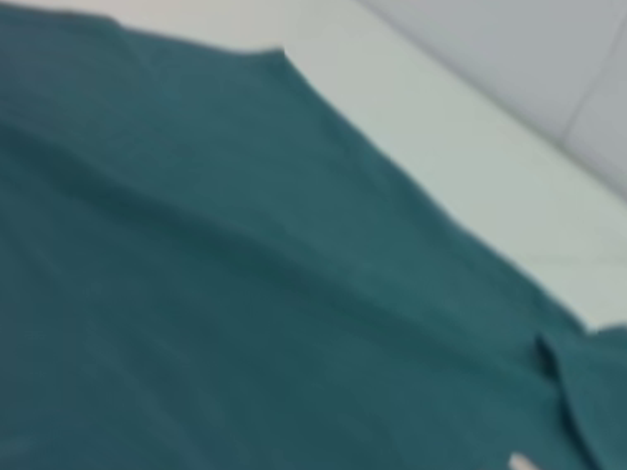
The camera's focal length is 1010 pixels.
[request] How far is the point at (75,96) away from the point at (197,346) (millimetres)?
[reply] About 234mm.
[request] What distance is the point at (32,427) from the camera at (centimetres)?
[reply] 34.3cm from the camera.
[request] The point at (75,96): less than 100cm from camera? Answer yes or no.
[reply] Yes
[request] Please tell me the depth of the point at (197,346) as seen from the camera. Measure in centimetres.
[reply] That's 42.6cm.
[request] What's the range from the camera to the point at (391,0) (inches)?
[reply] I'd estimate 45.7in.
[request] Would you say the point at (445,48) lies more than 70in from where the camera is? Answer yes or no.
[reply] No
